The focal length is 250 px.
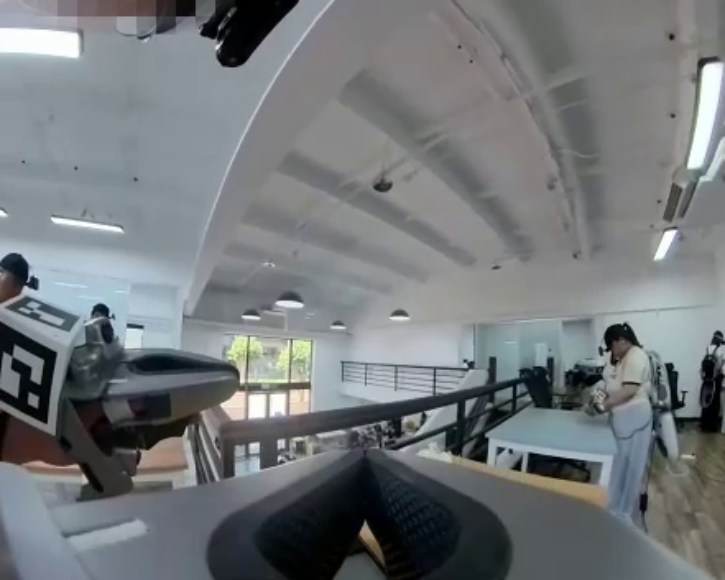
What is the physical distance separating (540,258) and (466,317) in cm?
224.5

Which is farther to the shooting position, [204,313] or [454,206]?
[204,313]

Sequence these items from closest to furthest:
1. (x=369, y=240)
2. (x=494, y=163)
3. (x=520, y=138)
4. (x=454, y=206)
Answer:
1. (x=520, y=138)
2. (x=494, y=163)
3. (x=454, y=206)
4. (x=369, y=240)

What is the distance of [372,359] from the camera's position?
7215 mm

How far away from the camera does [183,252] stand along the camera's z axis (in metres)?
4.628

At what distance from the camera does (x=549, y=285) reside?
472.2 centimetres

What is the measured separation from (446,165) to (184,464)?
368.1 cm

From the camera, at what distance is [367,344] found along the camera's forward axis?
7408mm

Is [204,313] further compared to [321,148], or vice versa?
[204,313]

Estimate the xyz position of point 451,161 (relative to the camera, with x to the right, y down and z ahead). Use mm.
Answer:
(1097, -1634, 2915)

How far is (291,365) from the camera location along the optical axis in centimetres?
692.8

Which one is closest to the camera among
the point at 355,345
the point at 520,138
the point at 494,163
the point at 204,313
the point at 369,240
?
the point at 520,138

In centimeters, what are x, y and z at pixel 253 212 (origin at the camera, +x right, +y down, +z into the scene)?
(-191.7, -140.6, 421.7)

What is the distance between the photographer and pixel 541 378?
8.330 feet

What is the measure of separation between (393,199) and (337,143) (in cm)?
137.8

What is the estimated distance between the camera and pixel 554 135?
76.55 inches

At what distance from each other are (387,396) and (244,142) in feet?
21.887

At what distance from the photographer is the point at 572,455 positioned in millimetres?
926

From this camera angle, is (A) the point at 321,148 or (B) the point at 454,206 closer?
(A) the point at 321,148

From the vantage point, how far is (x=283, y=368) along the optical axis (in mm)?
6817

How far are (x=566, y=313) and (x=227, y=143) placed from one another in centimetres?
657.6

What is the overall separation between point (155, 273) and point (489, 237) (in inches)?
260.44

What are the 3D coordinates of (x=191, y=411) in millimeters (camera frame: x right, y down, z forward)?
(-129, 87, 151)
